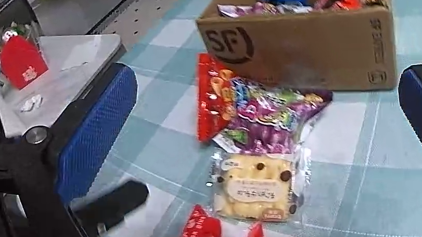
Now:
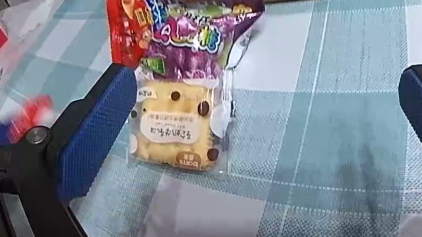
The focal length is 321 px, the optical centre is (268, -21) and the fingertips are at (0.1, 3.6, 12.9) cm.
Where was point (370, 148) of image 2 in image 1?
[407, 208]
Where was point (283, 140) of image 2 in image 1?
[342, 200]
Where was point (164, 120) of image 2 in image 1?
[250, 185]
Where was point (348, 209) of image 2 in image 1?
out of view
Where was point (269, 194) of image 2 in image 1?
out of view
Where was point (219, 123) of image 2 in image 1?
[297, 187]
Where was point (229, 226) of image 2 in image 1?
out of view
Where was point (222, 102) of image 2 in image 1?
[299, 171]
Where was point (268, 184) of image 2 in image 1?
[329, 231]
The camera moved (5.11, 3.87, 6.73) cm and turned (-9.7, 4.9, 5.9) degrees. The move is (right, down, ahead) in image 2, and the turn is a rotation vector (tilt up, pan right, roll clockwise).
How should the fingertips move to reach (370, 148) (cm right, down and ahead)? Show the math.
In image 1: (407, 208)
Lens distortion: too large to triangulate
Depth: about 16.7 cm
Right of the camera: about 6.1 cm
Down from the camera: about 10.2 cm
From the fingertips = (right, down, depth) - fingertips = (6.1, 10.2, 16.7) - (0.1, 3.6, 12.9) = (6.0, 6.6, 3.8) cm
Between the fingers? no
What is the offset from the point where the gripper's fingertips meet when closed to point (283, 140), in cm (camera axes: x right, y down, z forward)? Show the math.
In image 1: (342, 200)
Lens distortion: too large to triangulate
Depth: about 19.2 cm
Right of the camera: about 1.0 cm
Down from the camera: about 10.6 cm
From the fingertips = (right, down, depth) - fingertips = (1.0, 10.6, 19.2) - (0.1, 3.6, 12.9) = (0.9, 7.0, 6.3) cm
Between the fingers? no
